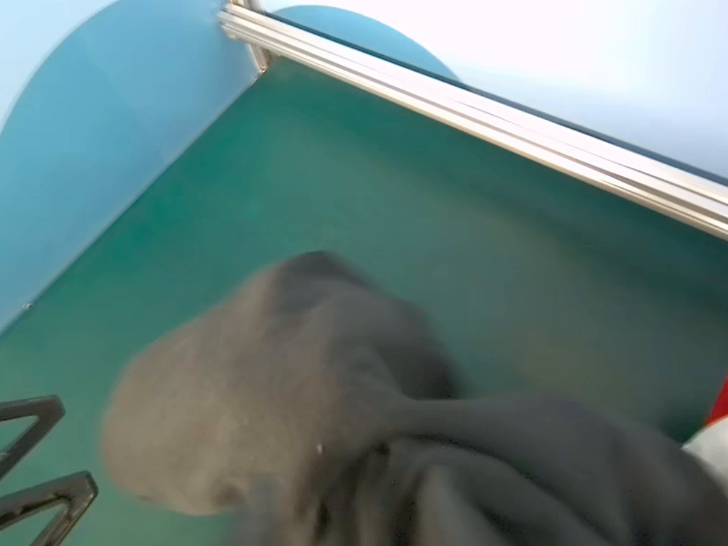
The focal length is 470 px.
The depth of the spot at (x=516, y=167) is 60 centimeters.
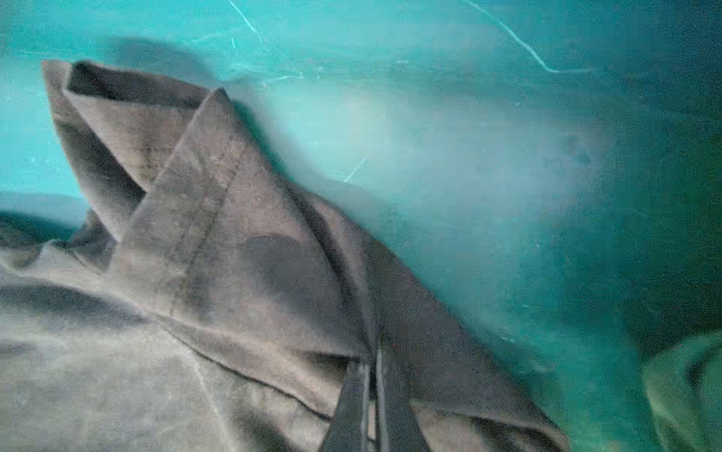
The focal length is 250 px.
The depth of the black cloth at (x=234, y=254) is 10 centimeters.
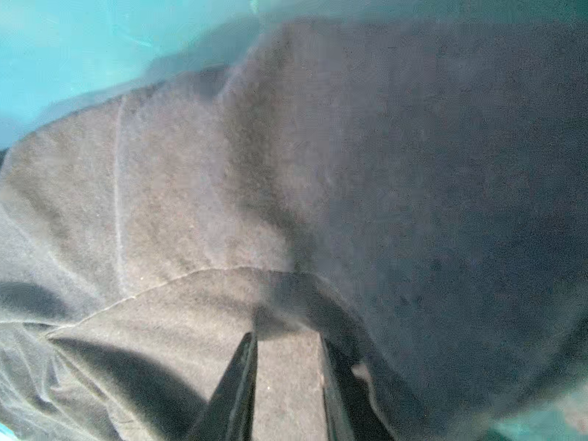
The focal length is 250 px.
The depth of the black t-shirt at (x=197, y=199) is 8 centimeters.
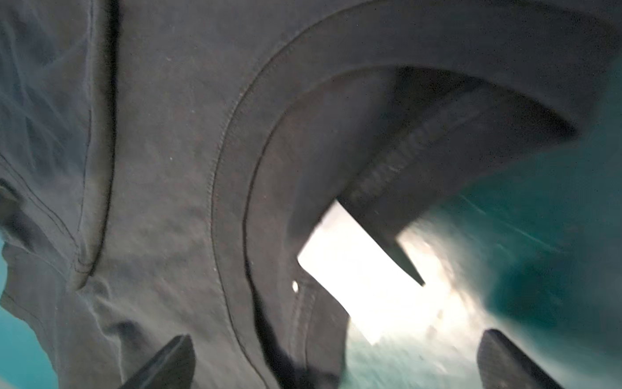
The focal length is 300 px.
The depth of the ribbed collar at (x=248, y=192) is 15 centimeters.
